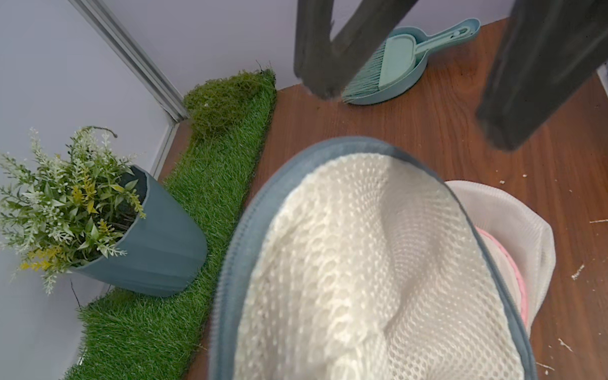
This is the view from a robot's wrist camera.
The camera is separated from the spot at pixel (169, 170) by 68.0cm.
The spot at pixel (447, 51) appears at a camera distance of 54.2cm.
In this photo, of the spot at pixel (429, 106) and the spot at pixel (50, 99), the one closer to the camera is the spot at pixel (429, 106).
